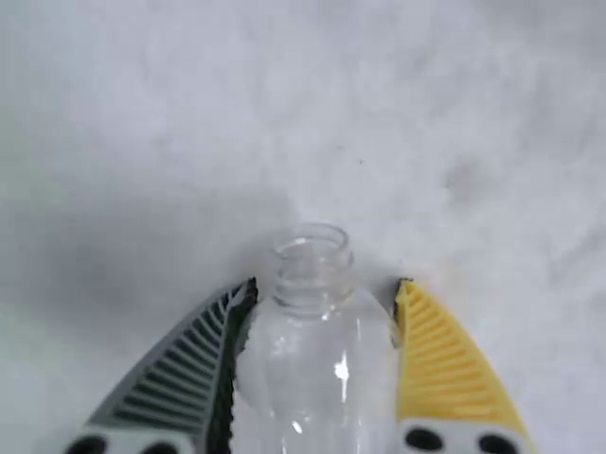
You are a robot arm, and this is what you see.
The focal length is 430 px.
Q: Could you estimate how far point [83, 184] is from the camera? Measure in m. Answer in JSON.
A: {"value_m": 0.115}
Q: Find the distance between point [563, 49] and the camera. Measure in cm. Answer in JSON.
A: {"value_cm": 10.3}
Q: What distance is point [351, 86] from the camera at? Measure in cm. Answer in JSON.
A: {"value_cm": 10.6}
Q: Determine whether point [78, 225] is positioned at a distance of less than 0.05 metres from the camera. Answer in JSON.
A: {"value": false}
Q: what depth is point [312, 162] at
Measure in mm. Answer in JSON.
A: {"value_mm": 113}
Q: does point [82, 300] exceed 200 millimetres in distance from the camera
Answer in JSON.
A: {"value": false}
